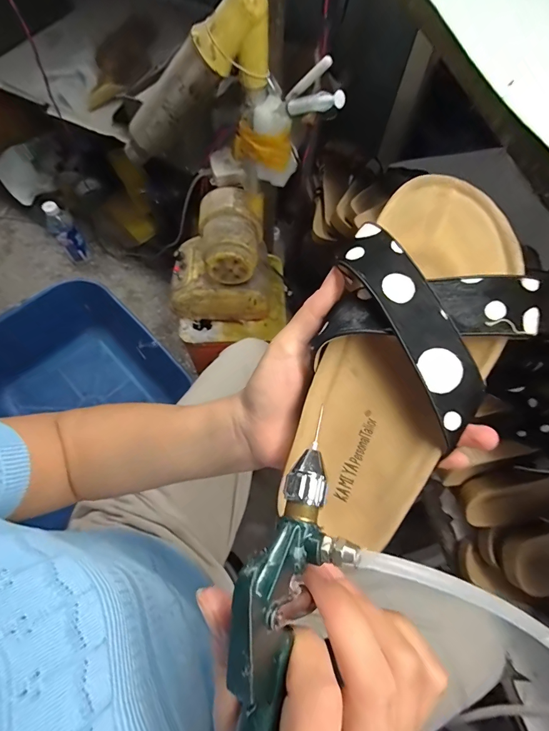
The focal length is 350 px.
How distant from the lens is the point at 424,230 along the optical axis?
219 millimetres

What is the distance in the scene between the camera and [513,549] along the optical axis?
1.387ft

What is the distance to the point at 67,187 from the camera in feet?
4.138

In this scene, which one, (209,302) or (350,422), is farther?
(209,302)

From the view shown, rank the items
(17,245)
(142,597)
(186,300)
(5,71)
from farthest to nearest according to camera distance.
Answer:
(17,245)
(5,71)
(186,300)
(142,597)

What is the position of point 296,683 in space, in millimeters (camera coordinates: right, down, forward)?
(8, 115, 128)

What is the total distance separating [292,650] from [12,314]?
1153 millimetres

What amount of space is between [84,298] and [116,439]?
89.1 centimetres

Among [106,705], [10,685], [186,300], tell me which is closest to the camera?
[10,685]

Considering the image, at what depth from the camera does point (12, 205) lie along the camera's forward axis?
4.504ft

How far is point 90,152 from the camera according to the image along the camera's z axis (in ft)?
4.018

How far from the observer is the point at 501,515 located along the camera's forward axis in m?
0.447

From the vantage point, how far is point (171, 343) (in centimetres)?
116.7

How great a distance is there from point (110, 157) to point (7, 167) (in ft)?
1.255

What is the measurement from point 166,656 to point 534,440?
42.2 centimetres

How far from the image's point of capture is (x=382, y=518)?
0.656 feet

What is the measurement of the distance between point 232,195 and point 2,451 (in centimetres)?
58.3

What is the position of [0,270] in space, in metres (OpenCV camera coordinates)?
(-0.959, -0.331, 1.240)

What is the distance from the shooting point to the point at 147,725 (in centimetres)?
20.5

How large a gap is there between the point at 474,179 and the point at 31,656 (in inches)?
41.93

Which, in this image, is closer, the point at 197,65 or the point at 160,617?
the point at 160,617

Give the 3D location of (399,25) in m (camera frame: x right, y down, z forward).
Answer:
(0.294, -0.797, 0.831)

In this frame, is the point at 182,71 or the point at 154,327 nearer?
the point at 182,71
